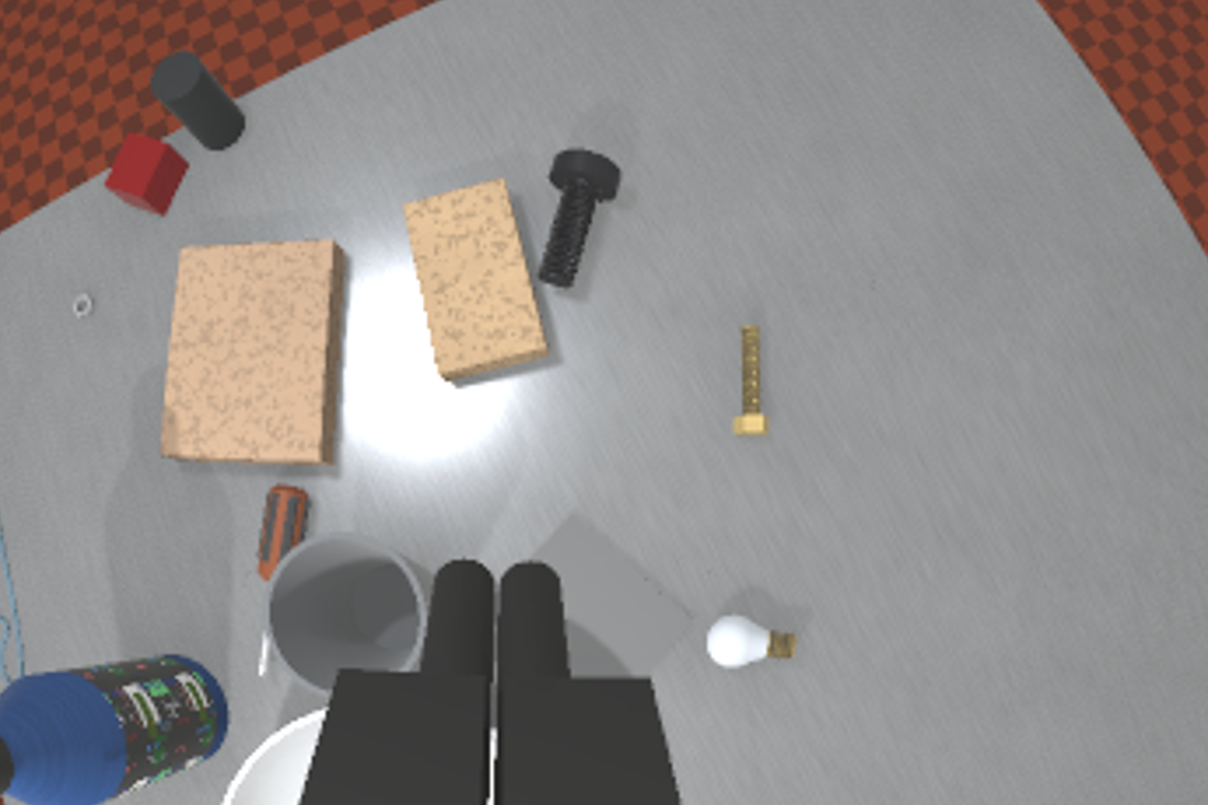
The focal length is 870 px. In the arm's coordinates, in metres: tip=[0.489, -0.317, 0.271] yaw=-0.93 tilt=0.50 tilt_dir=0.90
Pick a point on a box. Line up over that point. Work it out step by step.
Box: pixel (474, 281)
Where the gripper would land: (573, 572)
Error right in the picture ≈ -0.052 m
Error up in the picture ≈ 0.146 m
Picture right, in the arm's axes = (cos(yaw), sin(yaw)) = (cos(-0.93), sin(-0.93)) = (0.598, -0.802)
Picture up, in the arm's axes = (-sin(yaw), cos(yaw)) = (0.802, 0.598)
Move = error right · picture right + error up · picture up = -0.052 · (0.598, -0.802) + 0.146 · (0.802, 0.598) = (0.086, 0.129) m
Goal = tip + move = (0.489, -0.317) + (0.086, 0.129) = (0.575, -0.188) m
Distance to move = √(0.086² + 0.129²) = 0.155 m
Lined up before moving (within 0.02 m)? 0.155 ≥ 0.02, so no
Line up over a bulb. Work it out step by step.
Bulb: pixel (747, 642)
Where the gripper would land: (573, 572)
Error right in the picture ≈ 0.084 m
Error up in the picture ≈ -0.034 m
Picture right, in the arm's axes = (cos(yaw), sin(yaw)) = (cos(-0.93), sin(-0.93)) = (0.598, -0.802)
Picture up, in the arm's axes = (-sin(yaw), cos(yaw)) = (0.802, 0.598)
Move = error right · picture right + error up · picture up = 0.084 · (0.598, -0.802) + (-0.034) · (0.802, 0.598) = (0.023, -0.088) m
Goal = tip + move = (0.489, -0.317) + (0.023, -0.088) = (0.512, -0.405) m
Distance to move = √(0.023² + (-0.088)²) = 0.091 m
Lined up before moving (within 0.02 m)? 0.091 ≥ 0.02, so no
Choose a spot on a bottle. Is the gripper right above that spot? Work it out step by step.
Bottle: pixel (89, 733)
Where the gripper would land: (573, 572)
Error right in the picture ≈ -0.190 m
Error up in the picture ≈ -0.082 m
Picture right, in the arm's axes = (cos(yaw), sin(yaw)) = (cos(-0.93), sin(-0.93)) = (0.598, -0.802)
Picture up, in the arm's axes = (-sin(yaw), cos(yaw)) = (0.802, 0.598)
Move = error right · picture right + error up · picture up = -0.190 · (0.598, -0.802) + (-0.082) · (0.802, 0.598) = (-0.179, 0.103) m
Goal = tip + move = (0.489, -0.317) + (-0.179, 0.103) = (0.310, -0.214) m
Distance to move = √((-0.179)² + 0.103²) = 0.207 m
Lined up (within 0.02 m)? 0.207 ≥ 0.02, so no
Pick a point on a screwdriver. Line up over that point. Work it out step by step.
Screwdriver: pixel (278, 537)
Where the gripper would land: (573, 572)
Error right in the picture ≈ -0.149 m
Error up in the picture ≈ 0.010 m
Picture right, in the arm's axes = (cos(yaw), sin(yaw)) = (cos(-0.93), sin(-0.93)) = (0.598, -0.802)
Picture up, in the arm's axes = (-sin(yaw), cos(yaw)) = (0.802, 0.598)
Move = error right · picture right + error up · picture up = -0.149 · (0.598, -0.802) + 0.010 · (0.802, 0.598) = (-0.081, 0.125) m
Goal = tip + move = (0.489, -0.317) + (-0.081, 0.125) = (0.408, -0.192) m
Distance to move = √((-0.081)² + 0.125²) = 0.149 m
Lined up before moving (within 0.02 m)? 0.149 ≥ 0.02, so no
